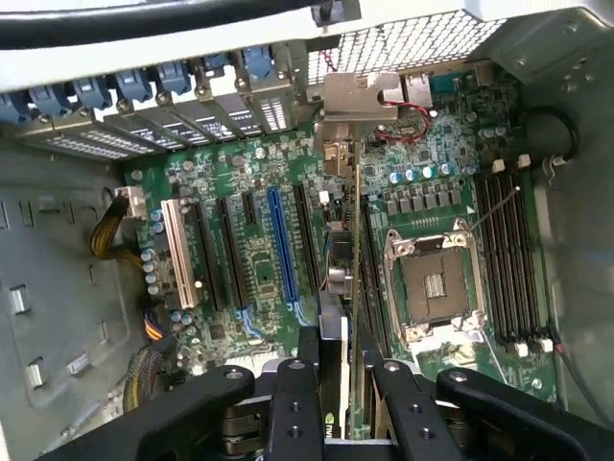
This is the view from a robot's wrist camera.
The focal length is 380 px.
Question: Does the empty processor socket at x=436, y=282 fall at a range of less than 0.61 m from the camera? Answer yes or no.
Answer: Yes

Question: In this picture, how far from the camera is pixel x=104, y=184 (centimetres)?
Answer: The z-distance from the camera to pixel x=104, y=184 is 28.4 cm.

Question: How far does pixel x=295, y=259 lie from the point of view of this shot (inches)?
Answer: Relative to the camera, pixel x=295, y=259 sits at a depth of 12.1 in.

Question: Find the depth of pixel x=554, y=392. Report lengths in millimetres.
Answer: The range from the camera to pixel x=554, y=392 is 314 mm.

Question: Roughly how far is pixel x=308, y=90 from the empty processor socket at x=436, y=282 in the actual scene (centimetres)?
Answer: The vector from pixel x=308, y=90 to the empty processor socket at x=436, y=282 has a length of 18.0 cm.

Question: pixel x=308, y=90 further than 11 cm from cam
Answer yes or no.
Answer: Yes

